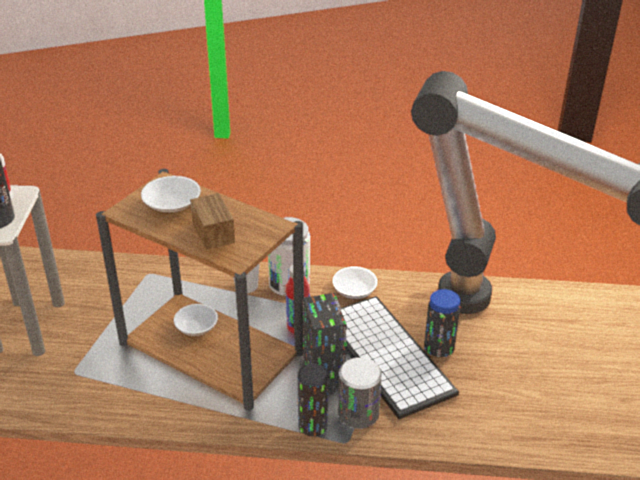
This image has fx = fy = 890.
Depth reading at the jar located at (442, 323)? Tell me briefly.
The depth is 1.66 m.
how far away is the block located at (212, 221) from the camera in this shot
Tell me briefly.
It's about 1.46 m away.
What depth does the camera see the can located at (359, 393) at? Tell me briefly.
About 1.52 m from the camera.
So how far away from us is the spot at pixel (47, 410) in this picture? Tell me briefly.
Depth: 1.61 m.
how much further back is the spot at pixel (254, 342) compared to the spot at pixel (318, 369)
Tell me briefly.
By about 0.23 m.
